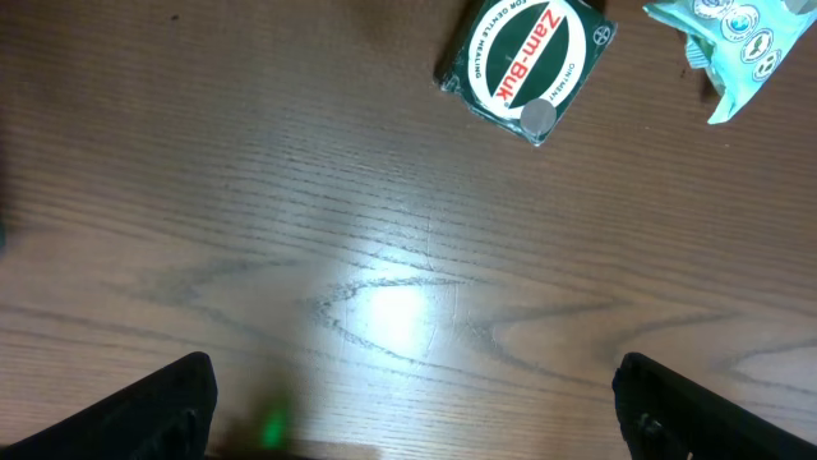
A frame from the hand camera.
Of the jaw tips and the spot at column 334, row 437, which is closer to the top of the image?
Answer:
The jaw tips.
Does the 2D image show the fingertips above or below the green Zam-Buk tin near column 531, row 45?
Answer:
Below.
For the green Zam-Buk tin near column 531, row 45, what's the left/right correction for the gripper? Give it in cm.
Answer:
5.5 cm to the right.
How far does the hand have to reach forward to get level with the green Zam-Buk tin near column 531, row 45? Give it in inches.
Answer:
5.3 in.
